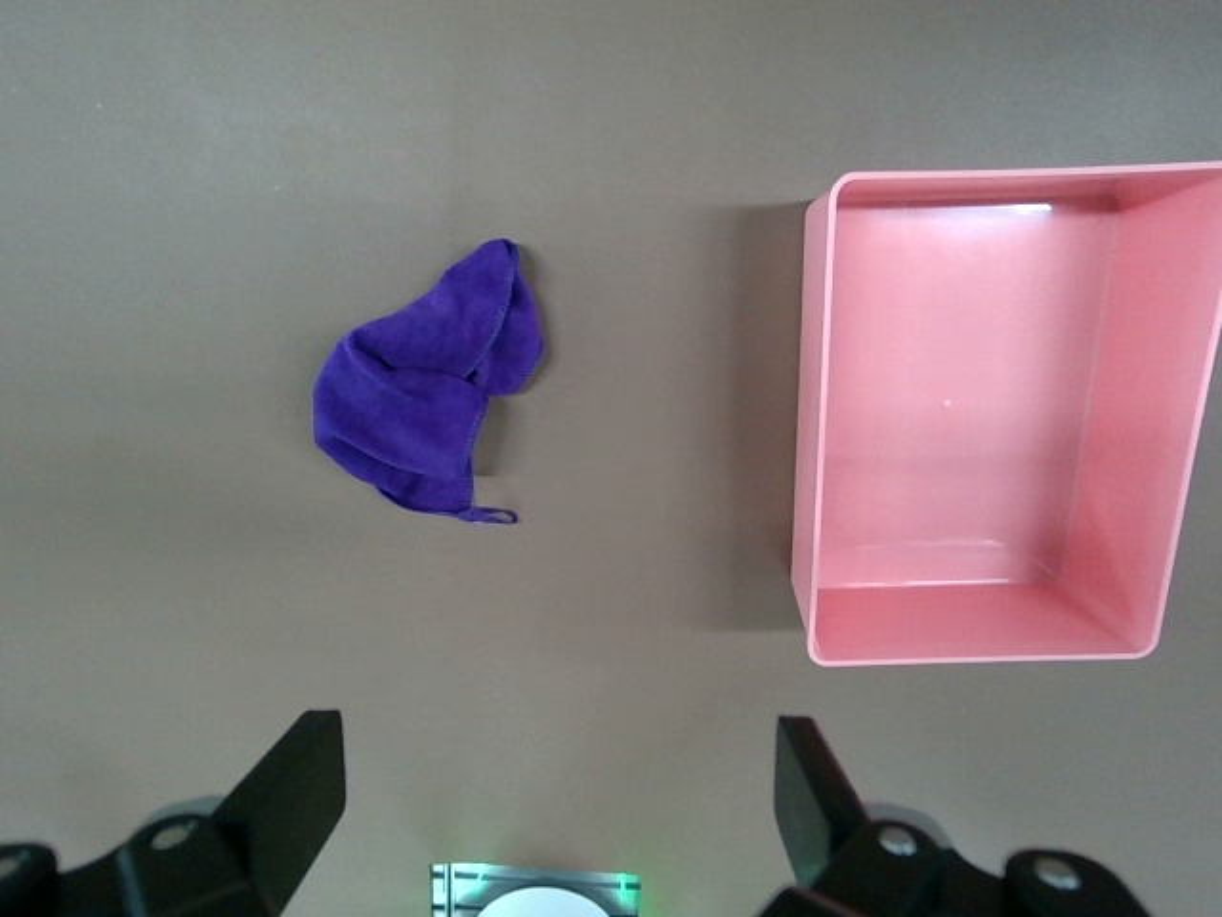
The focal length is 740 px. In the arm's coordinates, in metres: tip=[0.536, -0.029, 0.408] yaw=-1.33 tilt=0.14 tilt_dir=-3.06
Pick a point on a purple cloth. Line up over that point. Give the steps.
Purple cloth: at (430, 383)
Where the gripper would land: (607, 400)
Error right in the image ≈ -0.122 m
Error up in the image ≈ 0.023 m
Image right, in the arm's axes = (cos(yaw), sin(yaw)) = (cos(-1.33), sin(-1.33)) = (0.238, -0.971)
Image up, in the arm's axes = (-sin(yaw), cos(yaw)) = (0.971, 0.238)
Move = error right × image right + error up × image up = -0.122 × (0.238, -0.971) + 0.023 × (0.971, 0.238) = (-0.007, 0.124) m
Goal = tip + move = (0.536, -0.029) + (-0.007, 0.124) = (0.529, 0.095) m
Distance to move = √((-0.007)² + 0.124²) = 0.124 m
Lined up before the move (within 0.02 m)? 0.124 ≥ 0.02, so no
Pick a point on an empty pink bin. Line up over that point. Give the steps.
Empty pink bin: at (814, 421)
Where the gripper would land: (607, 400)
Error right in the image ≈ 0.138 m
Error up in the image ≈ -0.001 m
Image right, in the arm's axes = (cos(yaw), sin(yaw)) = (cos(-1.33), sin(-1.33)) = (0.238, -0.971)
Image up, in the arm's axes = (-sin(yaw), cos(yaw)) = (0.971, 0.238)
Move = error right × image right + error up × image up = 0.138 × (0.238, -0.971) + (-0.001) × (0.971, 0.238) = (0.032, -0.134) m
Goal = tip + move = (0.536, -0.029) + (0.032, -0.134) = (0.568, -0.163) m
Distance to move = √(0.032² + (-0.134)²) = 0.138 m
Lined up before the move (within 0.02 m)? 0.138 ≥ 0.02, so no
